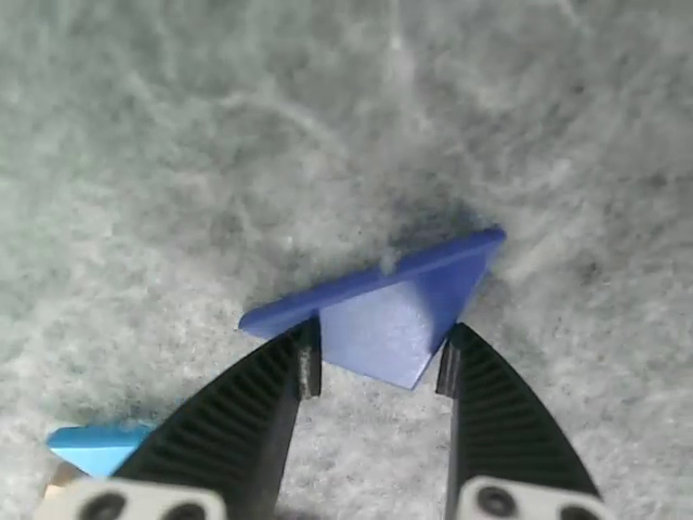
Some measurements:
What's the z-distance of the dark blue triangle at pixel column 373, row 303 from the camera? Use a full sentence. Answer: Seen from the camera, the dark blue triangle at pixel column 373, row 303 lies at a depth of 4.5 inches.
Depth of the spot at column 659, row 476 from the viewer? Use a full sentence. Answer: Along the camera's viewing axis, the spot at column 659, row 476 is 5.9 inches out.
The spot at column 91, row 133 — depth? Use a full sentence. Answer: The distance between the lens and the spot at column 91, row 133 is 4.2 inches.
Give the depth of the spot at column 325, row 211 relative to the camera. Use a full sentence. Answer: In camera coordinates, the spot at column 325, row 211 has a depth of 4.5 inches.
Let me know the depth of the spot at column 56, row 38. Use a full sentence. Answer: In this image, the depth of the spot at column 56, row 38 is roughly 3.9 inches.
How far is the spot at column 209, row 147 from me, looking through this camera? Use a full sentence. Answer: The z-distance from the camera to the spot at column 209, row 147 is 4.3 inches.
